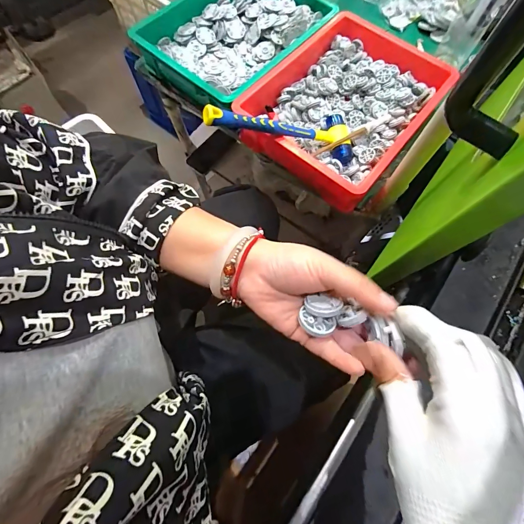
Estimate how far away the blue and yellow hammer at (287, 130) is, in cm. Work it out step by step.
Edge pixels: (202, 109), (352, 152)
Physical size across the view: about 24.8 cm
Size in pixels = sqrt((352 - 202)^2 + (152 - 109)^2) = 156 px
Focal length: about 320 px
Distance = focal length * physical size / size in pixels = 320 * 24.8 / 156 = 50.9 cm
